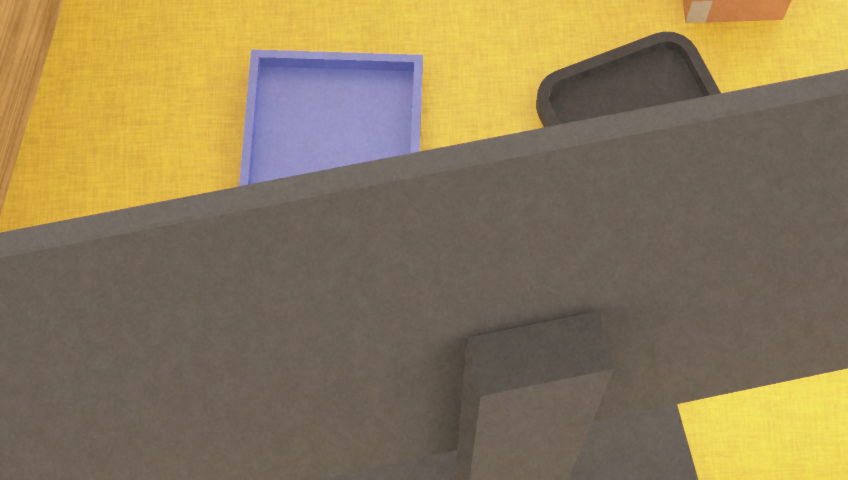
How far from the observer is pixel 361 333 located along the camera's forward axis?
0.571 meters

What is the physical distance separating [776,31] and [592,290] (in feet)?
1.471

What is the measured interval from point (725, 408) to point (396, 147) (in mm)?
258

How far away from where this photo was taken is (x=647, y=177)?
19.06 inches

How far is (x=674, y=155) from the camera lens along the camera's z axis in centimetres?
47.2

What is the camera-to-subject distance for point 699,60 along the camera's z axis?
947 mm

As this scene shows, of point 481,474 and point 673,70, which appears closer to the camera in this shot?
point 481,474

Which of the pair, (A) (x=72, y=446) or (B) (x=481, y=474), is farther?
(B) (x=481, y=474)

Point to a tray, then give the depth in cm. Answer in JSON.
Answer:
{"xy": [328, 111], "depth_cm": 94.5}

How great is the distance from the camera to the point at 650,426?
2.832ft

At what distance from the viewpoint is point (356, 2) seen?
3.209 ft

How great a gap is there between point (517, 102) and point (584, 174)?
48.6cm

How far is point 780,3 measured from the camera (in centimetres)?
95.2

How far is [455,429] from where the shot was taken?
2.446 feet

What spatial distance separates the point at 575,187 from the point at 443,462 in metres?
0.405

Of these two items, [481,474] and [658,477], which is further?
[658,477]

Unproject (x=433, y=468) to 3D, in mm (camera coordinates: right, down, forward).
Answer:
(5, 131, 854)

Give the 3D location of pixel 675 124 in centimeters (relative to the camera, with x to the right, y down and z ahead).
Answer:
(7.6, -3.5, 45.0)
